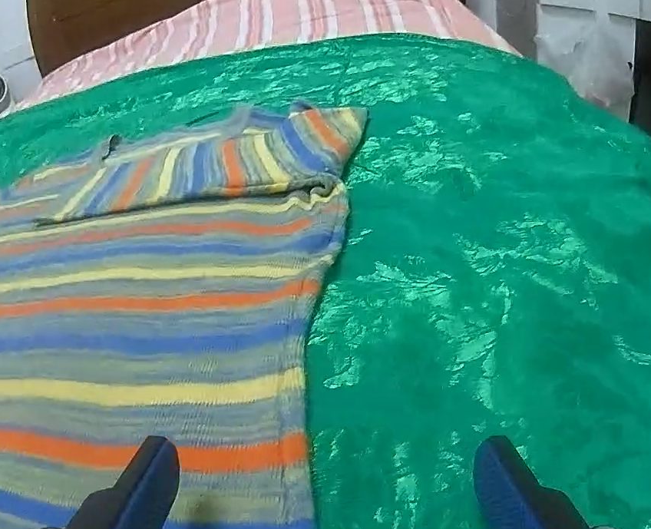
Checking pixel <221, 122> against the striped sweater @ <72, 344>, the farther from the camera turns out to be pixel <221, 122>.
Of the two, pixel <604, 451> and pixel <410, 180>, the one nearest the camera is pixel <604, 451>.
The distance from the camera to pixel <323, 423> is 5 inches.
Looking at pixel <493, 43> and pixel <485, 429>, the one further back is pixel <493, 43>.
